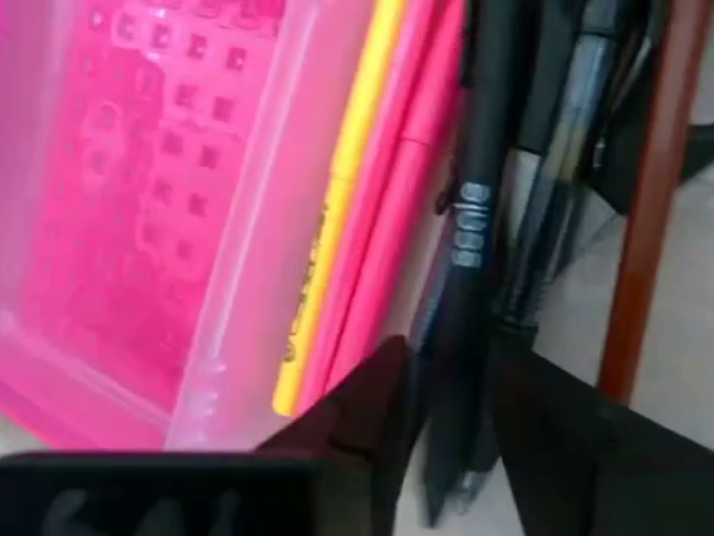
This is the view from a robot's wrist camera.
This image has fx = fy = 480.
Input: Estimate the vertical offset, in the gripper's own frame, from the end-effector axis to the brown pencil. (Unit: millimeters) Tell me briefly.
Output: Just 42 millimeters up.
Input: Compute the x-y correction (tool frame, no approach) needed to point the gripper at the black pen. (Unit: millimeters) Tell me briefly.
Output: Approximately 3 millimeters right and 30 millimeters up.
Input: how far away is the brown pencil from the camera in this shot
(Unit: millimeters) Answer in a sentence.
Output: The depth is 80 millimeters.
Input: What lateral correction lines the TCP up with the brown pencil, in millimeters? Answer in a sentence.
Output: It comes to 33 millimeters right.
